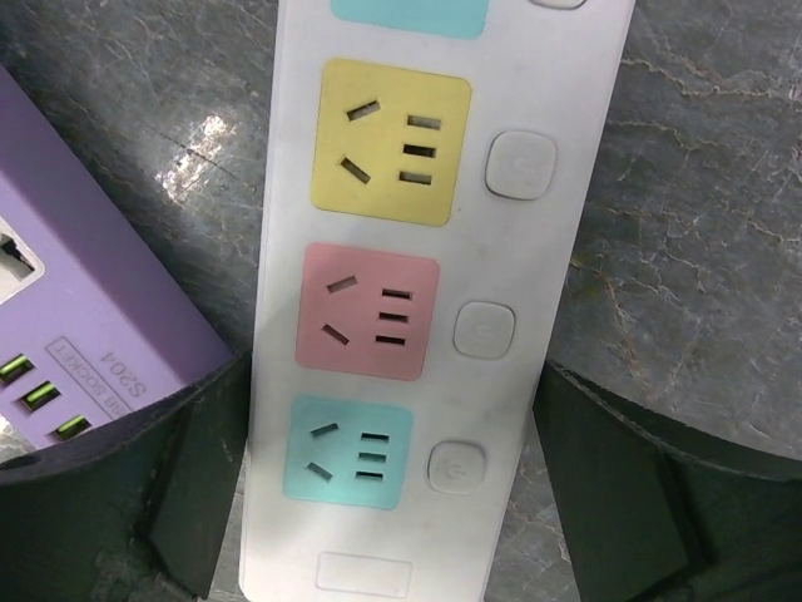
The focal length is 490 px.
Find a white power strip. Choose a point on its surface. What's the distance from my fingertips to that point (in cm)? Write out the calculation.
Where the fingertips would meet: at (392, 370), depth ≈ 14.9 cm
White power strip: at (435, 126), depth ≈ 11.4 cm
Forward = object depth − fingertip depth = 11.4 − 14.9 = -3.5 cm
Right of the fingertips ≈ 1.0 cm
Down from the fingertips ≈ -6.2 cm
Total distance = √(forward² + right² + down²) = √((-3.5)² + 1.0² + (-6.2)²) = 7.2 cm
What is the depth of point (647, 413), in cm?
9.8
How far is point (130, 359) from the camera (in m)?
0.128
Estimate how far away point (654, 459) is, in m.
0.077
